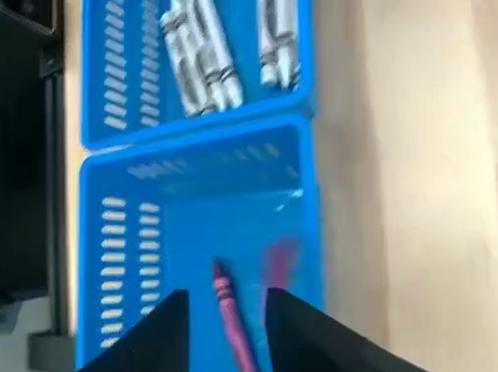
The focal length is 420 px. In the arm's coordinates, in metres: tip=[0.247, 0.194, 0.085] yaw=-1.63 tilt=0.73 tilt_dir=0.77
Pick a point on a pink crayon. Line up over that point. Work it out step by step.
Pink crayon: at (234, 327)
Where the gripper would land: (330, 292)
Gap right in the image: about -0.044 m
Gap up in the image: about -0.018 m
Image right, in the arm's axes = (cos(yaw), sin(yaw)) = (cos(-1.63), sin(-1.63)) = (-0.059, -0.998)
Image up, in the arm's axes = (-sin(yaw), cos(yaw)) = (0.998, -0.059)
Move = gap right * image right + gap up * image up = -0.044 * (-0.059, -0.998) + (-0.018) * (0.998, -0.059) = (-0.015, 0.045) m
Target = tip + move = (0.247, 0.194) + (-0.015, 0.045) = (0.232, 0.239) m
Length of the move = sqrt((-0.015)^2 + 0.045^2) = 0.047 m
Lined up already (within 0.02 m)? 0.047 >= 0.02, so no
